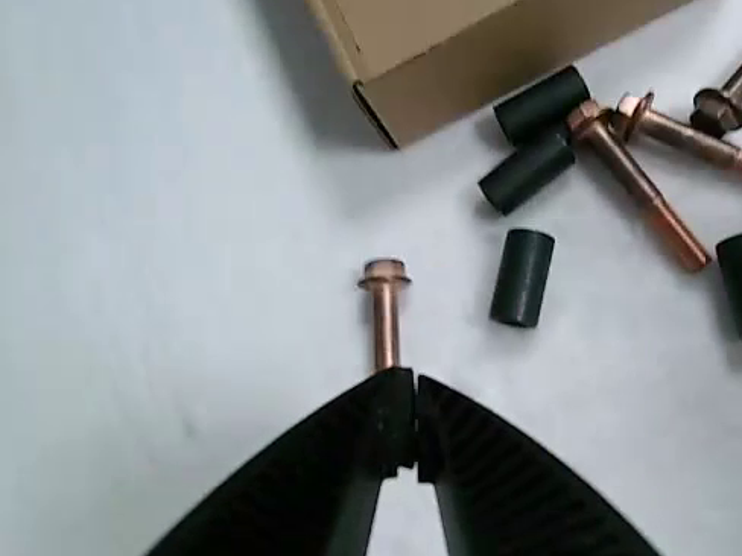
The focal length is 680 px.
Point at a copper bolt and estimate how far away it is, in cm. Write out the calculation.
Pixel: (590, 128)
Endpoints: (580, 107), (692, 271)
Span in pixels = √((692 − 580)² + (271 − 107)²) = 199 px
Physical span ≈ 7.2 cm
Depth = focal length × physical span ÷ span in pixels = 680 × 7.2 ÷ 199 = 24.6 cm
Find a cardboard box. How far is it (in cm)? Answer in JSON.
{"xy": [441, 18], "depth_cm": 30.1}
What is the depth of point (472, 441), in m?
0.119
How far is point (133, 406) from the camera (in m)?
0.275
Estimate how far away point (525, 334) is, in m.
0.250
